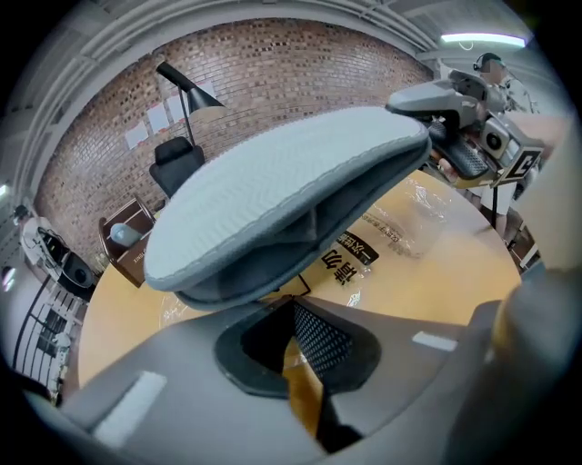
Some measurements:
The distance from the surface at <256, 123> to the surface at <209, 123> is 514 mm.
The camera is separated from the surface at <270, 110> by 1228 mm.
distance from the surface at <223, 110> to the surface at <270, 110> is roughly 512 mm
The depth of the surface at <256, 123> is 1276 mm.
The distance separating the surface at <215, 124> and the surface at <208, 130> is roughly 90 mm.
The picture puts the surface at <203, 119> at a depth of 1065 mm.
The z-distance from the camera to the surface at <215, 124> is 1141 mm.
Measured from the camera, the surface at <208, 130> is 1149 mm away.
